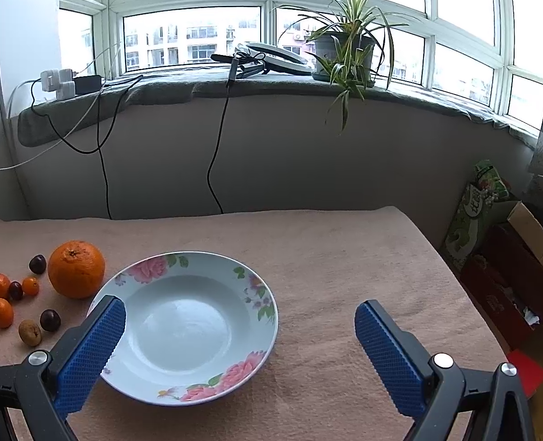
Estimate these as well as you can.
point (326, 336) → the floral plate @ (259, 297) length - 7.7 centimetres.
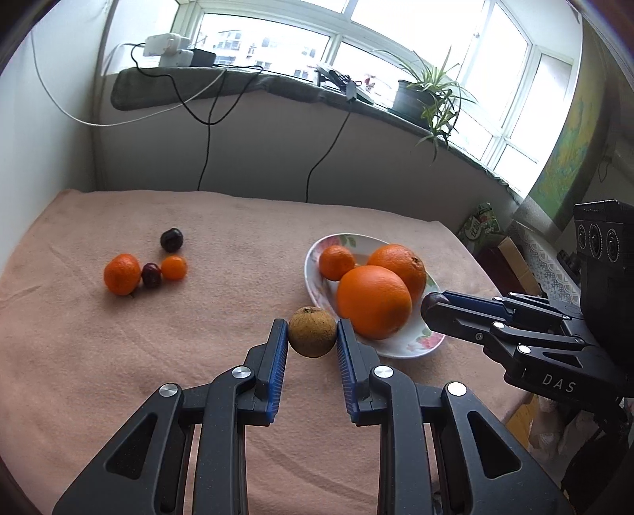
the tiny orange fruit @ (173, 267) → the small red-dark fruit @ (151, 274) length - 2.4 centimetres.
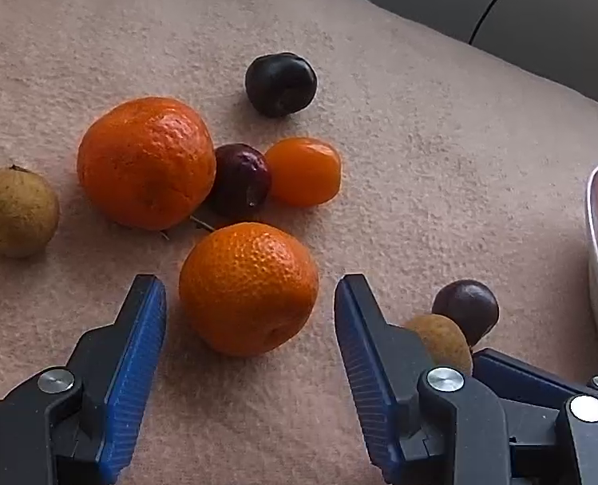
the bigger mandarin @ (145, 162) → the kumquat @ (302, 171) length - 5.9 centimetres.
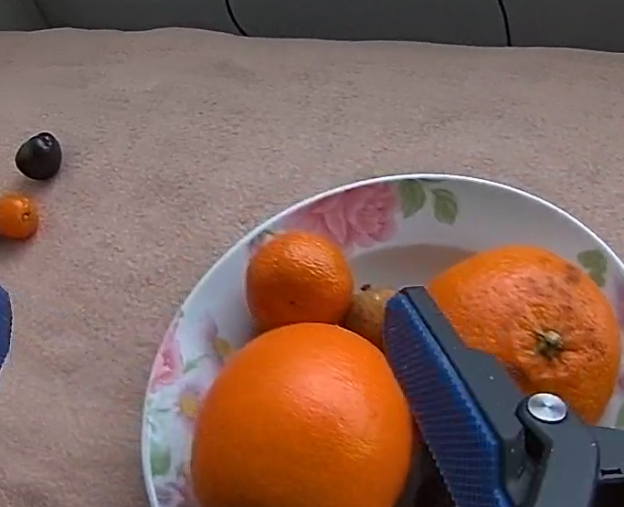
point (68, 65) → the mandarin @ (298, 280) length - 27.3 centimetres.
